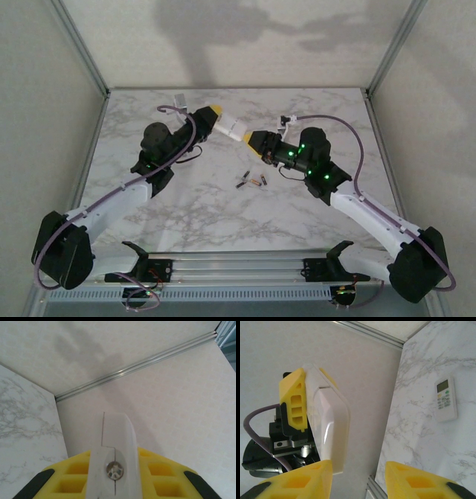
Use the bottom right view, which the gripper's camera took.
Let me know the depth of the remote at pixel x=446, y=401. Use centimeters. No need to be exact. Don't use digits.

Thirty-nine centimetres.

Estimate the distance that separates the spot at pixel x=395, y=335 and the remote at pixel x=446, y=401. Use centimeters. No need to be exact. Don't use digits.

Fifty-three centimetres.

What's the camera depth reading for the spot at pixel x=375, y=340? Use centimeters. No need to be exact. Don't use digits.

Seventy-seven centimetres.

